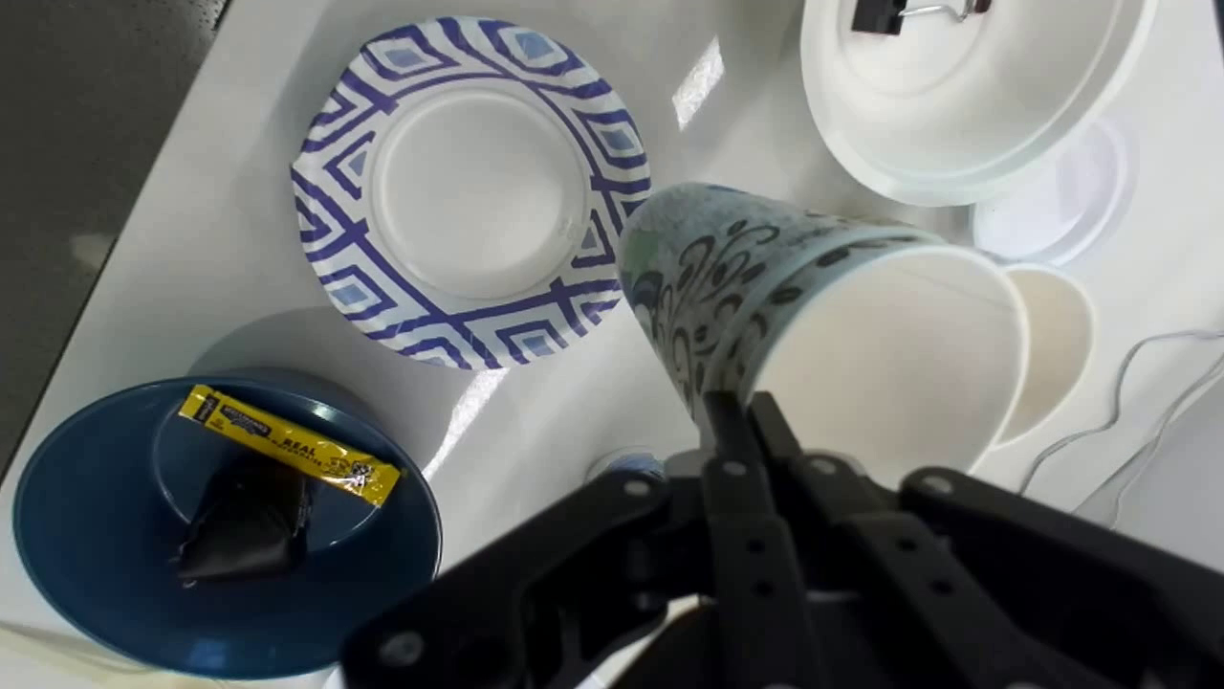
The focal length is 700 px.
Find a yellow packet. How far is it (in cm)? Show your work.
Position in the image: (278, 438)
Edges: (189, 395), (391, 489)
Size in the image = √((391 - 189)² + (489 - 395)²) = 223 px
True size ≈ 10.9 cm
Distance from the camera = focal length · true size / size in the image = 700 · 10.9 / 223 = 34.2 cm
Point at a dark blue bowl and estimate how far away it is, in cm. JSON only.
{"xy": [125, 462], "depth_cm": 34.3}
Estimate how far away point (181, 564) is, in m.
0.327
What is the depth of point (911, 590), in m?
0.088
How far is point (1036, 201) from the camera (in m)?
0.378
